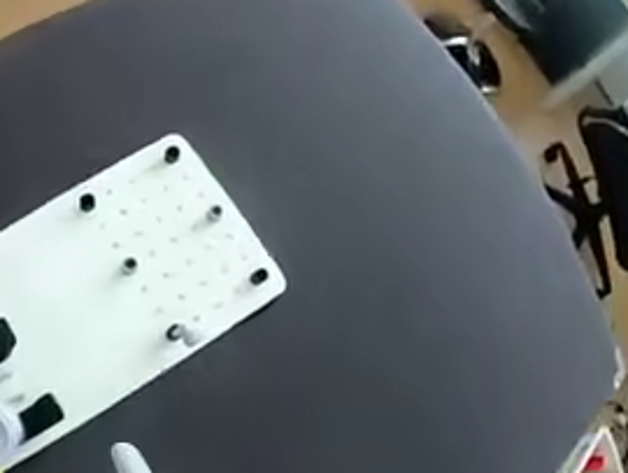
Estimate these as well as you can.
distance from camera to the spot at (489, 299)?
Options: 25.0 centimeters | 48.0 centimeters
48.0 centimeters

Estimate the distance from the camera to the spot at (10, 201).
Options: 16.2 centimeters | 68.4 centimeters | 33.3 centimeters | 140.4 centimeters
33.3 centimeters

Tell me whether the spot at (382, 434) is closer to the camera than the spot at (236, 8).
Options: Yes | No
Yes

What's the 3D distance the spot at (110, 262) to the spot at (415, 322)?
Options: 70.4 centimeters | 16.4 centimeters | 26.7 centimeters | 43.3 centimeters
26.7 centimeters

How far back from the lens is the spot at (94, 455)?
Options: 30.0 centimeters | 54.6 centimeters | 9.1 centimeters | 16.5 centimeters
30.0 centimeters

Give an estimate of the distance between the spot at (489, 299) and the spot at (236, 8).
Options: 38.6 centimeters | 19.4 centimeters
38.6 centimeters

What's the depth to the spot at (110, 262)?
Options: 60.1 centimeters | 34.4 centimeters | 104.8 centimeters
34.4 centimeters

